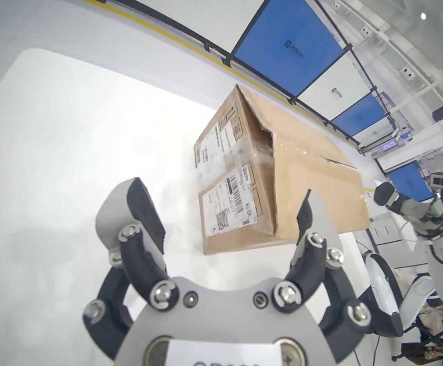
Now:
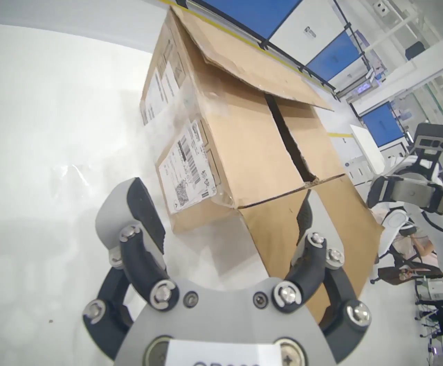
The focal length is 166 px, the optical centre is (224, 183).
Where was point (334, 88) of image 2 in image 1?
[359, 143]
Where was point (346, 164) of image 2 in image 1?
[371, 219]
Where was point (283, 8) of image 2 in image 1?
[313, 72]
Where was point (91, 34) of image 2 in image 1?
[152, 81]
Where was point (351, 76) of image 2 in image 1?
[377, 133]
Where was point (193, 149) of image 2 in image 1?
[241, 186]
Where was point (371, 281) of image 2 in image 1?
[393, 358]
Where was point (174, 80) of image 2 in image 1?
[232, 134]
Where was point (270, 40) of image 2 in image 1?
[298, 97]
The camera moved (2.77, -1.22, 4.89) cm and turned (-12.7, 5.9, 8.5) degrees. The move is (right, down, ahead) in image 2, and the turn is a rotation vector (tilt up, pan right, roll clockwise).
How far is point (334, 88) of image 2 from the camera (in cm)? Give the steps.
Same point in image 1: (359, 143)
Lens distortion: too large to triangulate
Depth by eye ≈ 484.9 cm
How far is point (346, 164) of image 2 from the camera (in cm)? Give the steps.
Same point in image 1: (371, 219)
Lens distortion: too large to triangulate
Depth by eye ≈ 146.7 cm
